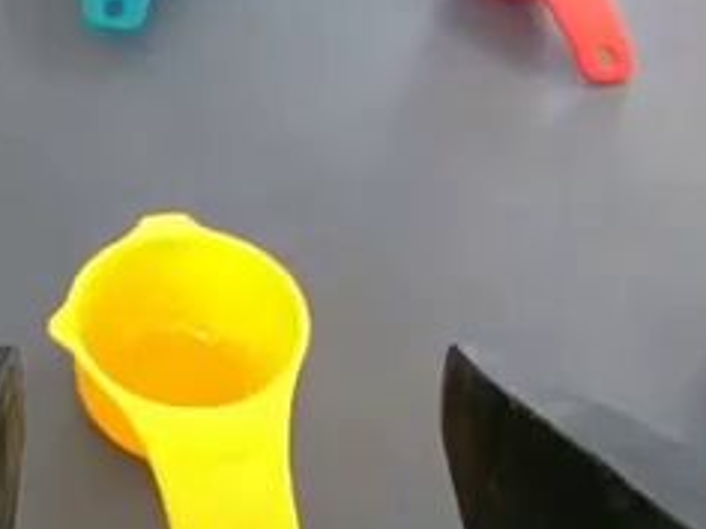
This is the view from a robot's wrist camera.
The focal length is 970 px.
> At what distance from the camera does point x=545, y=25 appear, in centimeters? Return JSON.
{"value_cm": 52.1}
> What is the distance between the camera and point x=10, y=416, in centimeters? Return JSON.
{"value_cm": 9.5}
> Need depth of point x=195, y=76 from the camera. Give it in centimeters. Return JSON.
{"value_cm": 44.0}
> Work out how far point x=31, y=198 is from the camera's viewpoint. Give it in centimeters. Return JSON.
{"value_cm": 36.4}
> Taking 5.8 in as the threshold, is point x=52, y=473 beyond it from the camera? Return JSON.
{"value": true}
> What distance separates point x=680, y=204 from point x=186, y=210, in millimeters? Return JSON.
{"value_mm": 202}
